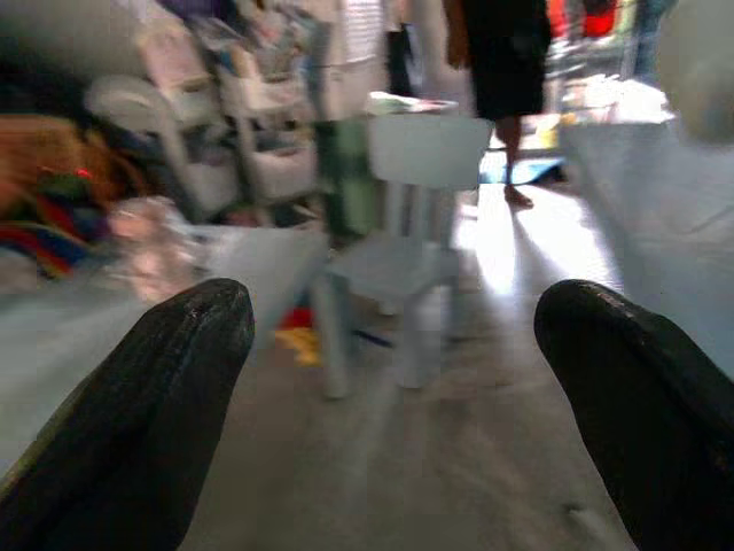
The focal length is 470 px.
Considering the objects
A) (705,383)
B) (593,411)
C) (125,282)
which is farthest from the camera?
(125,282)

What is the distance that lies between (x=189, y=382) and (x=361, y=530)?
0.898 meters

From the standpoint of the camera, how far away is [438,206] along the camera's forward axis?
1.173 m

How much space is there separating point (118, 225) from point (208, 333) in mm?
747

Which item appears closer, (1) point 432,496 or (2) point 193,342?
(2) point 193,342

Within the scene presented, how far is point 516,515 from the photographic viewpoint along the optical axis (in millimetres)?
839

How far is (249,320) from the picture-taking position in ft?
0.329

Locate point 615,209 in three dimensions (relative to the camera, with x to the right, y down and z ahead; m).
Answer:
(0.208, -0.056, 0.382)

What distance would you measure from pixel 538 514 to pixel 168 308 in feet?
3.082

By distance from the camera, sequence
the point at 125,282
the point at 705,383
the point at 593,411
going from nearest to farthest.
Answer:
the point at 705,383
the point at 593,411
the point at 125,282

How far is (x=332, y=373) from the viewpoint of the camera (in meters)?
1.075

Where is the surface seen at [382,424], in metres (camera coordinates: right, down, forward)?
(0.033, 0.330, 1.025)

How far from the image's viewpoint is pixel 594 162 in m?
0.484

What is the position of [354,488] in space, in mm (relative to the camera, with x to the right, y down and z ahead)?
(-25, 420, 907)

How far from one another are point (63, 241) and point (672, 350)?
1213mm

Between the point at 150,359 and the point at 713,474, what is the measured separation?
0.076m

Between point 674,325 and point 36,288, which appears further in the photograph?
point 36,288

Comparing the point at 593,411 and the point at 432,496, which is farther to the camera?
the point at 432,496

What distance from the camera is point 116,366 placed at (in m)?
0.065

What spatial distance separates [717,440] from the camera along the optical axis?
0.057 meters

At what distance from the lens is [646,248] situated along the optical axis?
32.3 cm

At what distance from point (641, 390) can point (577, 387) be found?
2.1 centimetres

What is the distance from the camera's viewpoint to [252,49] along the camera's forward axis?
1.275 meters
